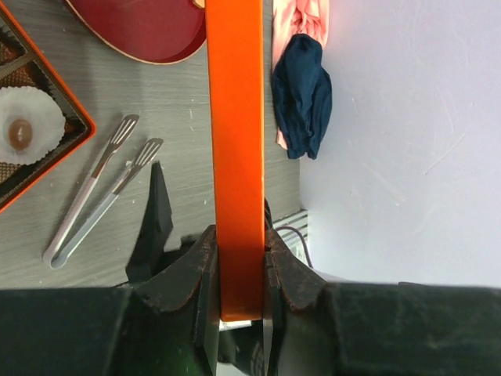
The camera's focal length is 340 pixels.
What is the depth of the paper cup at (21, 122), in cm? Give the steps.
Actual size ≈ 8.9 cm
Edges: (21, 87), (21, 164)
Apparent size = 164 − 87 = 77 px
Distance = focal length × actual size / apparent size = 340 × 8.9 / 77 = 39.3 cm
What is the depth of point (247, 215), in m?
0.11
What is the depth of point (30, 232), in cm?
43.4
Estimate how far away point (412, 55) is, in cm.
74.3
